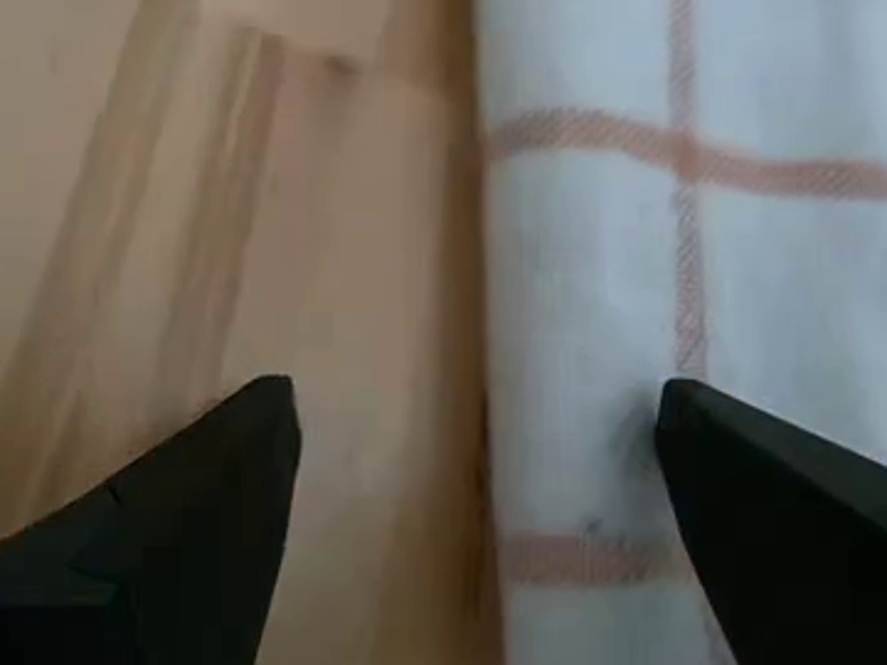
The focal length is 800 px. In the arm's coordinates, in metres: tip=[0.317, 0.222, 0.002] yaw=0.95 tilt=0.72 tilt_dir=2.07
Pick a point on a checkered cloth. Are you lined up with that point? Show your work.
Checkered cloth: pixel (838, 215)
Spot straight below the gripper: (488, 421)
Offset right in the picture ≈ 0.060 m
Offset up in the picture ≈ 0.035 m
Picture right, in the arm's axes = (cos(yaw), sin(yaw)) = (cos(0.95), sin(0.95)) = (0.582, 0.813)
Picture up, in the arm's axes = (-sin(yaw), cos(yaw)) = (-0.813, 0.582)
Move = offset right · picture right + offset up · picture up = 0.060 · (0.582, 0.813) + 0.035 · (-0.813, 0.582) = (0.006, 0.069) m
New position = tip + move = (0.317, 0.222) + (0.006, 0.069) = (0.323, 0.291) m
Length of the move = √(0.006² + 0.069²) = 0.069 m
Lined up (within 0.02 m)? 0.069 ≥ 0.02, so no
